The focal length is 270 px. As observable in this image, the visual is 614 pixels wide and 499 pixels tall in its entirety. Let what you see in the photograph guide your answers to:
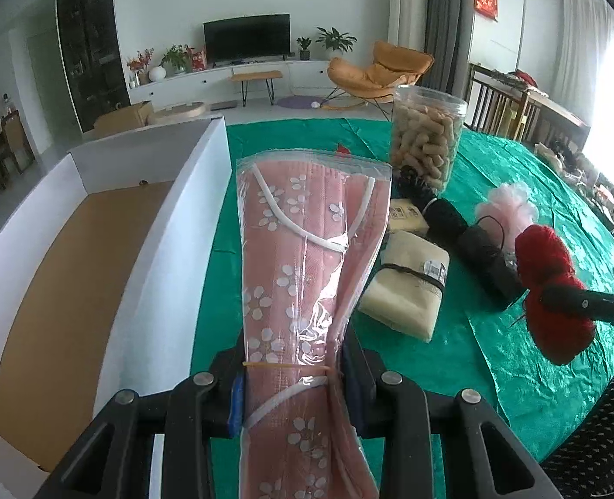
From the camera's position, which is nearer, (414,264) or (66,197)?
(414,264)

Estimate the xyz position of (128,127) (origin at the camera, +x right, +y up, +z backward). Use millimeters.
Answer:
(-1863, 1322, -2186)

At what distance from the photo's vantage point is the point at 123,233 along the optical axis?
31.4 centimetres

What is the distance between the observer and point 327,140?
1.686 ft

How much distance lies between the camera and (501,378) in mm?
192

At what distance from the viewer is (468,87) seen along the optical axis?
1908mm

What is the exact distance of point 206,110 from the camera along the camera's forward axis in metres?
2.37

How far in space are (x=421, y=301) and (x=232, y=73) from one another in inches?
115.41

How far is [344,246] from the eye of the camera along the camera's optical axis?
0.370ft

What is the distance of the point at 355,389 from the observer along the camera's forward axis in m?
0.07

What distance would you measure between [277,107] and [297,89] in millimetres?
451

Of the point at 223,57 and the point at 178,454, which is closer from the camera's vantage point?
the point at 178,454

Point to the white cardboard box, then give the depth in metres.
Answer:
[187, 203], 0.223 metres

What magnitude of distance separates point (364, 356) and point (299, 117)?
230.7 cm

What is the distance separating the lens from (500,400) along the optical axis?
176 millimetres

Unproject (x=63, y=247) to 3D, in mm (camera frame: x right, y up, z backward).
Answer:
(-377, 9, -291)

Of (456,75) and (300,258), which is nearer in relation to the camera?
(300,258)

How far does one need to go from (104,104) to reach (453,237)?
11.924 feet
